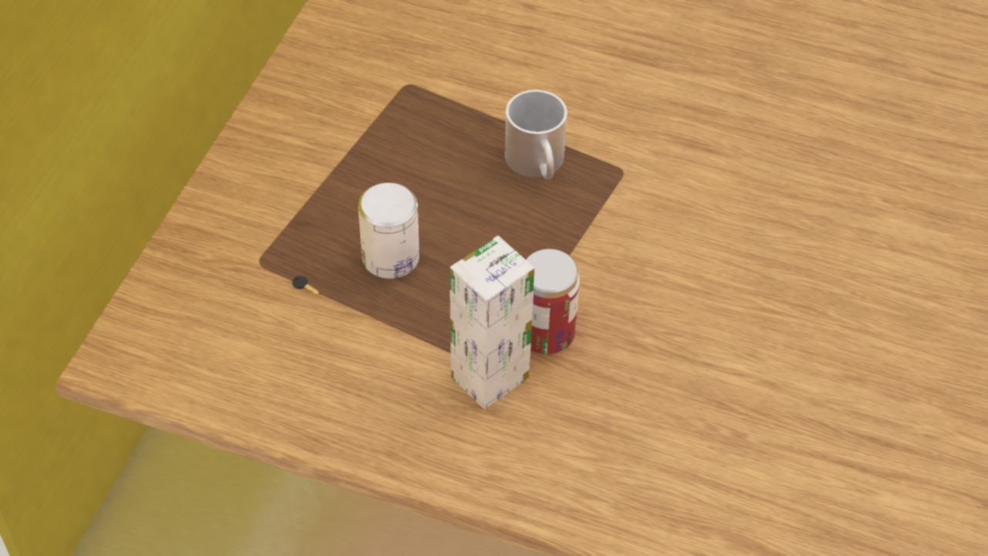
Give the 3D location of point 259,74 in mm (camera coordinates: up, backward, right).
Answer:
(292, -2334, -336)

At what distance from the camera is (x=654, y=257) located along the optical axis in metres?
2.130

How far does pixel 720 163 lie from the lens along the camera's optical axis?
223.7 cm

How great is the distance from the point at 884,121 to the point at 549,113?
0.478 meters

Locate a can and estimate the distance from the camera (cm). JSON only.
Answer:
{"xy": [389, 230], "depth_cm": 202.1}

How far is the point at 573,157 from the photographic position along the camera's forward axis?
7.347ft

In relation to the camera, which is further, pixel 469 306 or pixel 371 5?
pixel 371 5

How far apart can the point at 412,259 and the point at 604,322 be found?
0.259 m

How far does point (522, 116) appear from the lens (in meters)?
2.230

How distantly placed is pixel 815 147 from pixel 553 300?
534mm

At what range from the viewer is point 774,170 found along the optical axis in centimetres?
223.1

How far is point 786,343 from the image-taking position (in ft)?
6.710

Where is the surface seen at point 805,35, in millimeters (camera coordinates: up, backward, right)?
(358, -2402, 460)

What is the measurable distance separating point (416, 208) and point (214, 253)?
0.945ft

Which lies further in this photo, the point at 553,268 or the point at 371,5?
the point at 371,5

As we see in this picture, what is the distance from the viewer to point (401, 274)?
6.868 ft

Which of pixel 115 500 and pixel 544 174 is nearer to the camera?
pixel 544 174

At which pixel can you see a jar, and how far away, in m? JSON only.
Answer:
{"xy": [553, 300], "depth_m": 1.941}

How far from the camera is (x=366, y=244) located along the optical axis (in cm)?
206.2
